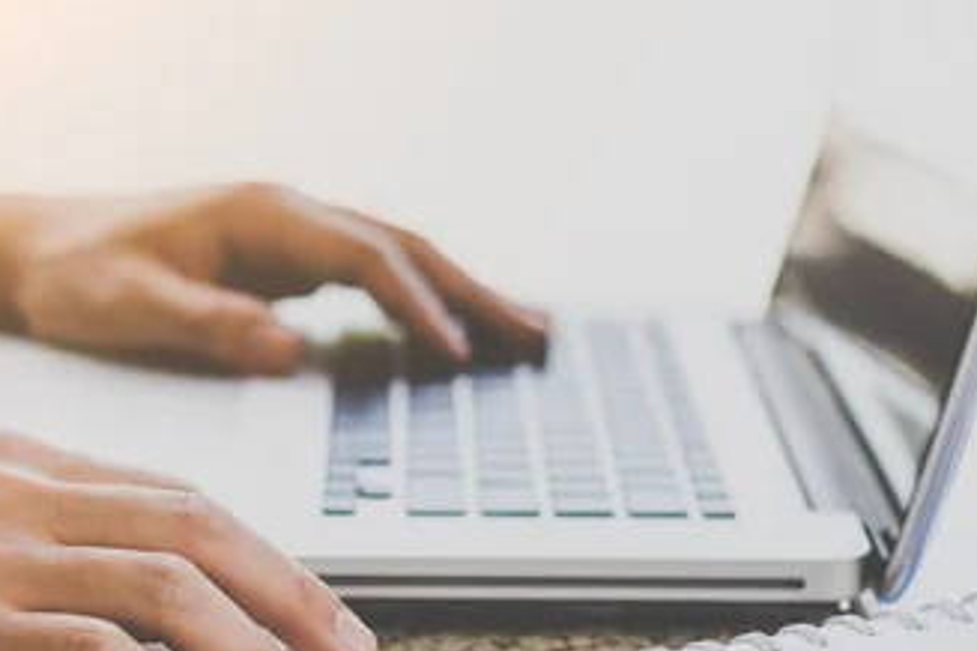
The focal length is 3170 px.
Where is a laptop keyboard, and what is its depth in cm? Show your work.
Position in the image: (527, 434)
Edge pixels: (330, 437), (706, 434)
Span in the image = √((706 − 330)² + (437 − 434)²) = 376 px
Physical span ≈ 10.6 cm
Distance from the camera = focal length × physical span / span in the image = 3170 × 10.6 / 376 = 89.4 cm
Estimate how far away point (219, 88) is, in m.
1.103
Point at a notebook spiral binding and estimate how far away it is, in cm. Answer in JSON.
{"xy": [709, 646], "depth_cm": 69.0}
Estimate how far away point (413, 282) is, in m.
0.997
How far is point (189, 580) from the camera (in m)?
0.700
